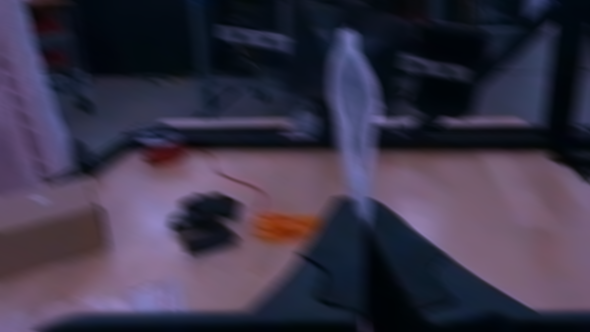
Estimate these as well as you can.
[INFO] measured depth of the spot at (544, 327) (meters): 0.035
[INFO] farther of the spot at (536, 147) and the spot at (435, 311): spot at (536, 147)
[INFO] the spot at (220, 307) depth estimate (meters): 0.409
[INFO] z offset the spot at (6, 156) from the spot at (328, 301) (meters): 1.266
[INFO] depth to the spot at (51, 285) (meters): 0.460
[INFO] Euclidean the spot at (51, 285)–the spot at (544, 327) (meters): 0.507
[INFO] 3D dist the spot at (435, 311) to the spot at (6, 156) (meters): 1.518
